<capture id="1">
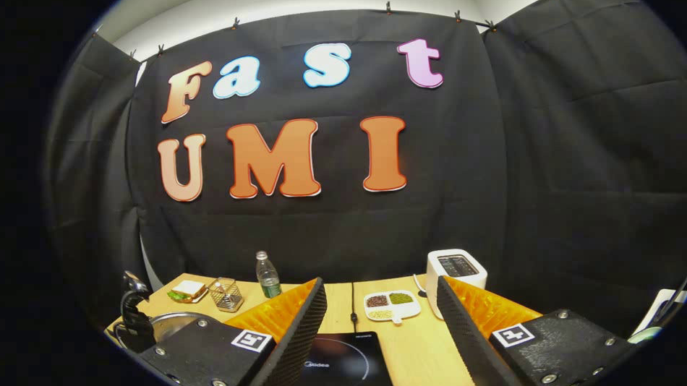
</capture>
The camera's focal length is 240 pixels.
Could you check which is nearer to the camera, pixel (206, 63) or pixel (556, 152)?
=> pixel (556, 152)
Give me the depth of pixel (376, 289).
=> ~28.3 inches
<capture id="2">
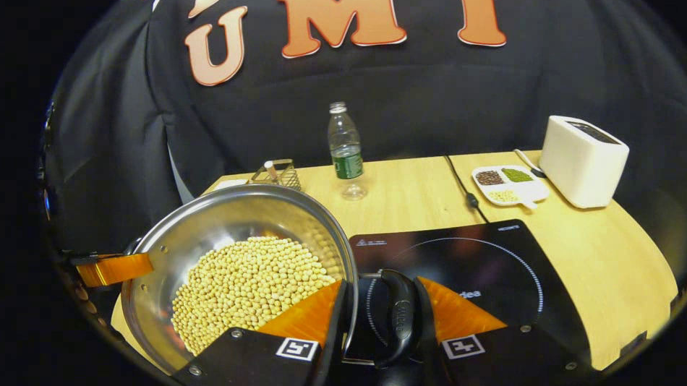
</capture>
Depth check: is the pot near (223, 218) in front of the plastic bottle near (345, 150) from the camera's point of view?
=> yes
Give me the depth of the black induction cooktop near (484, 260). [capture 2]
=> ~9.5 inches
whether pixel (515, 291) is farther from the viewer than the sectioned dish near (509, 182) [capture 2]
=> no
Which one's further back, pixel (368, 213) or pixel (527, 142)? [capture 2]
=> pixel (527, 142)
